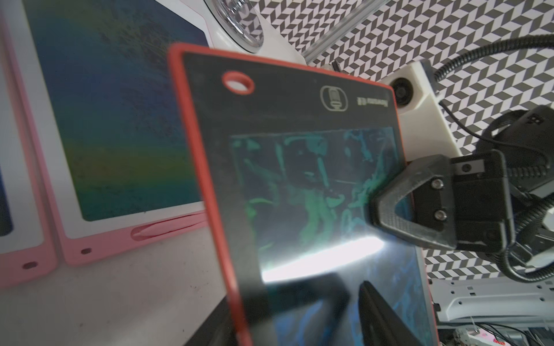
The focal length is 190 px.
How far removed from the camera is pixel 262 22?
0.498m

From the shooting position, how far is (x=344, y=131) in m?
0.106

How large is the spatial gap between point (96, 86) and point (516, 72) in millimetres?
853

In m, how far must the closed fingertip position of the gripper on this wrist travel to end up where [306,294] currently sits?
0.020

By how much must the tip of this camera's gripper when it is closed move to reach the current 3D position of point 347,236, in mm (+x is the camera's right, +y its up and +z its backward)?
(28, 26, -1)

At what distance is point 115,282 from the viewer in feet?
0.435

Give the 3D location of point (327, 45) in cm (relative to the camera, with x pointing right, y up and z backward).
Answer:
(14.0, 48.5, -72.9)

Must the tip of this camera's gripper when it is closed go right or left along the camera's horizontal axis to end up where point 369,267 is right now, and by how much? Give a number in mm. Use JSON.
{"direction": "right", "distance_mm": 43}

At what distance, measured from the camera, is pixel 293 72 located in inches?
3.48

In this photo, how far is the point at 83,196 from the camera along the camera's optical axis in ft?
0.430

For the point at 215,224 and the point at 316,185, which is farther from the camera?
the point at 316,185

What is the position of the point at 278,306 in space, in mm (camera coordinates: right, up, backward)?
(-4, -41, -70)

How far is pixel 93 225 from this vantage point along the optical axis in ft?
0.430

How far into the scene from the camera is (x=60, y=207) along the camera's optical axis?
12.1 cm

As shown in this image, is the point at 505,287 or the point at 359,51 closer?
the point at 505,287

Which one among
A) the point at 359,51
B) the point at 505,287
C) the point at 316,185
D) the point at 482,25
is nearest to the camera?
the point at 316,185

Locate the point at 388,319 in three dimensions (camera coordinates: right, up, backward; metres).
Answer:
(0.035, -0.045, -0.068)

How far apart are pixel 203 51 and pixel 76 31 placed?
7.14 inches

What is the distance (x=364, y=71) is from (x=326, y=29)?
0.634 feet

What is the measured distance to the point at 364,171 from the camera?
0.368 feet

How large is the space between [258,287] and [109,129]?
0.574ft

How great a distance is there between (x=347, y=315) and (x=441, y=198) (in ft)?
0.343

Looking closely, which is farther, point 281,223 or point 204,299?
point 204,299

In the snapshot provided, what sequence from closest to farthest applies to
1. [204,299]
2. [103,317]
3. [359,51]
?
[103,317] → [204,299] → [359,51]

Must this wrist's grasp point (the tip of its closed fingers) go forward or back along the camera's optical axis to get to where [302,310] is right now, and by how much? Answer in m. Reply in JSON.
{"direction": "back", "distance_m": 0.019}

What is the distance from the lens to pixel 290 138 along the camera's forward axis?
83mm

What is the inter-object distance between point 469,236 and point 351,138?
11.5cm
